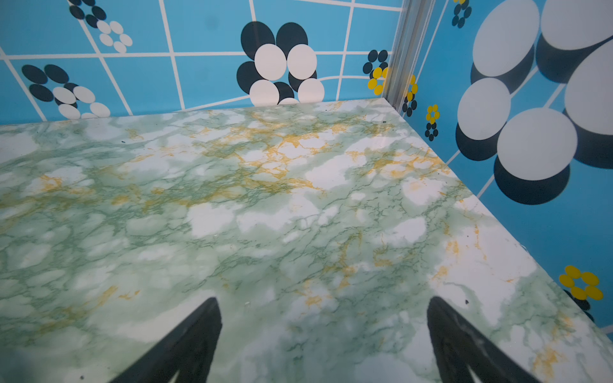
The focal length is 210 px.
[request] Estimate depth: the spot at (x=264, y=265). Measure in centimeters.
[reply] 19.1 centimetres
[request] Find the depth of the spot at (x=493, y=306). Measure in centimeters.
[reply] 18.0 centimetres
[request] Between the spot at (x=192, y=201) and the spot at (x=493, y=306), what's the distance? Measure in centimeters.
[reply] 30.0 centimetres
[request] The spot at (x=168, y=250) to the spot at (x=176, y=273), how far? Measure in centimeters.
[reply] 2.5 centimetres
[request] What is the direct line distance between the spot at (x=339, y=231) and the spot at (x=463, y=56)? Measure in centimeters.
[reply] 31.2 centimetres
